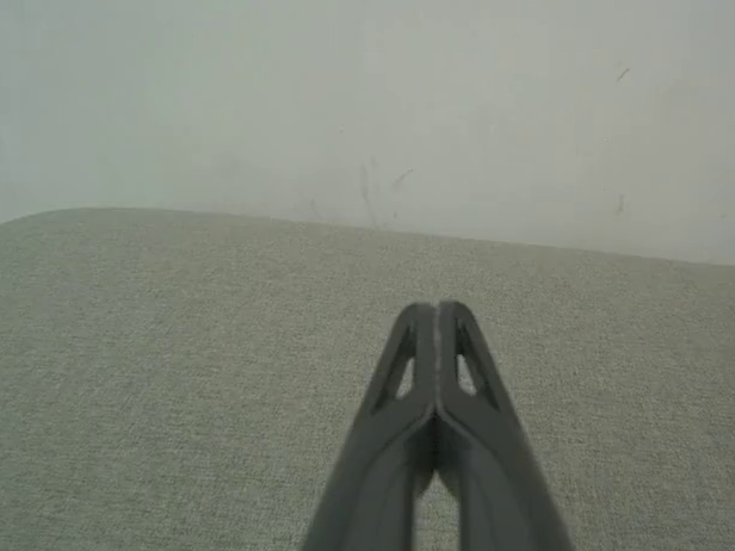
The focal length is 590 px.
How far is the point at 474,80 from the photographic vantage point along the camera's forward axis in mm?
536

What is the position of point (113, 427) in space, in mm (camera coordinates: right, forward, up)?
(-112, 288, -68)

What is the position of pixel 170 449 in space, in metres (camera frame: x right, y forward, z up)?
(-0.084, 0.275, -0.075)

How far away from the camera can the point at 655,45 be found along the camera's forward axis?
1.594 feet

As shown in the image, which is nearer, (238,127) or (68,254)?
(68,254)

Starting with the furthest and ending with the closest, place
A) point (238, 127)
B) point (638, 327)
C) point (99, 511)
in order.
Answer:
point (238, 127) > point (638, 327) > point (99, 511)

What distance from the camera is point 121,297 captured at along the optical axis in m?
0.387

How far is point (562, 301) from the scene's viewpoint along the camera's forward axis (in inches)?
14.68

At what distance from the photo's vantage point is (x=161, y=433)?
0.282 metres

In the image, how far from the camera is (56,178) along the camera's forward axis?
2.238ft

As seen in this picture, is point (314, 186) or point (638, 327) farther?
point (314, 186)

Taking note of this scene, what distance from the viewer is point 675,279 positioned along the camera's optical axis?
410mm

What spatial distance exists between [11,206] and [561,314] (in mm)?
636

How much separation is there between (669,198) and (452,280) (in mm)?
308

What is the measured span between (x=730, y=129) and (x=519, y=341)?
0.360 meters

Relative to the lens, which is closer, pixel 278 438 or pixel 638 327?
pixel 278 438

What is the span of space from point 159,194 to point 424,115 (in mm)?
303

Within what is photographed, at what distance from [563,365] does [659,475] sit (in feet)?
0.257

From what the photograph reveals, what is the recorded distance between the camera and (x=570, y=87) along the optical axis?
20.53 inches

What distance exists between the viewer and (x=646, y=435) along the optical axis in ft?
0.873

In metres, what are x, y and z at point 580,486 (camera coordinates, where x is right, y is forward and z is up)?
(0.090, 0.245, -0.089)

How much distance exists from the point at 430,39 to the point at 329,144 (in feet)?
0.481

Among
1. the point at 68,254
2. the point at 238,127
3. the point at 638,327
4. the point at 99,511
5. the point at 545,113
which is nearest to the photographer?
the point at 99,511
